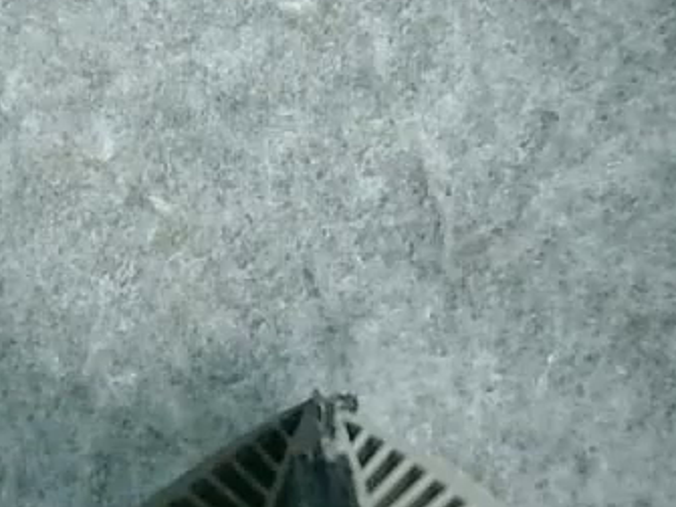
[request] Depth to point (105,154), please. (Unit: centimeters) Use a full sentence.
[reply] Point (105,154) appears at a camera distance of 15.8 centimeters.
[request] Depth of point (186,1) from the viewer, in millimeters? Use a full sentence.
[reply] Relative to the camera, point (186,1) sits at a depth of 161 millimeters.
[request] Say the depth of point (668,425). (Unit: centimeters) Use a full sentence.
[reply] Measured from the camera, point (668,425) is 13.4 centimeters away.
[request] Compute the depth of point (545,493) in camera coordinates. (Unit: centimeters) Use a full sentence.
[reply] Point (545,493) sits 13.5 centimeters from the camera.
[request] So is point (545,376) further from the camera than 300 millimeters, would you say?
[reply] No.
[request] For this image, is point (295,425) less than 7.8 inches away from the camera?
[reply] Yes.
